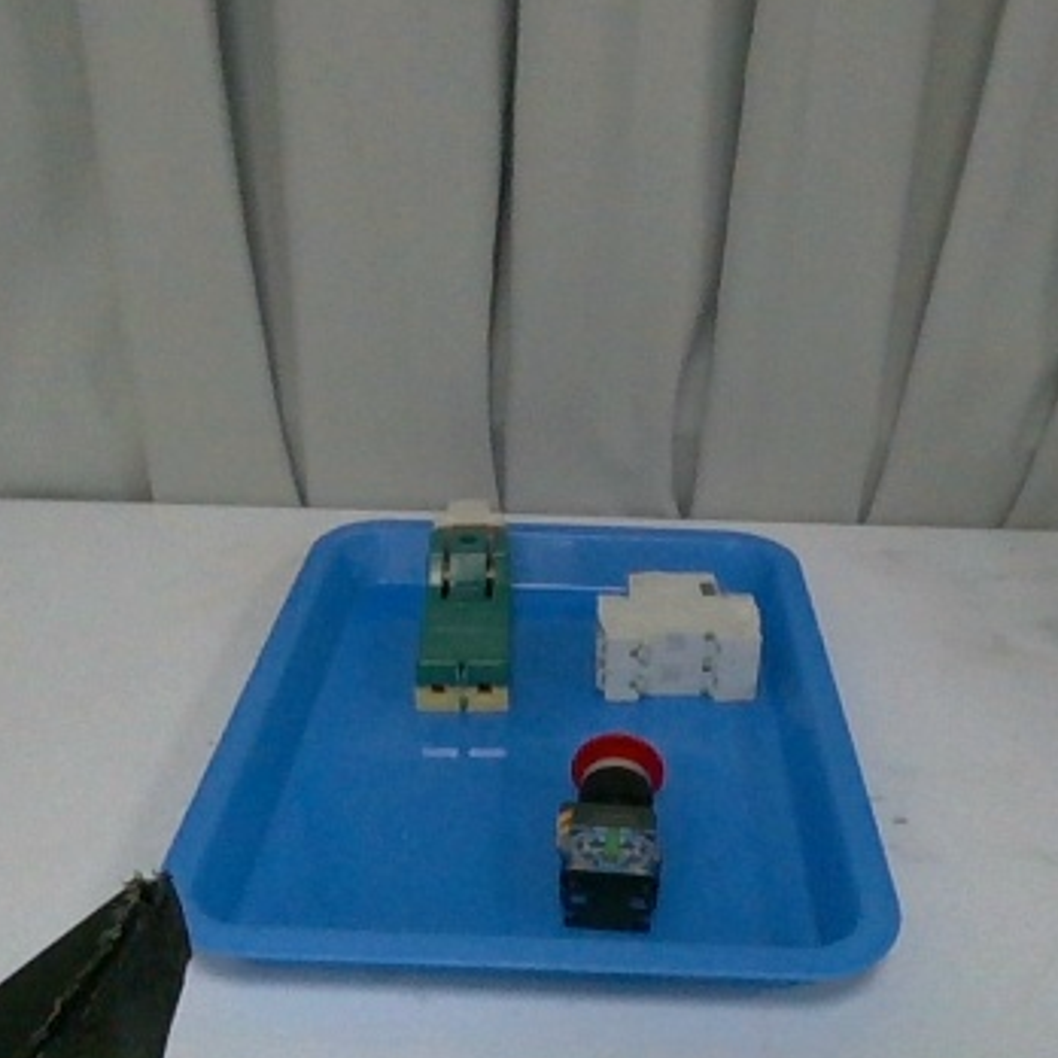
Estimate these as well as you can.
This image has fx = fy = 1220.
the white terminal block located at (673, 636) physical width: 3.1 inches
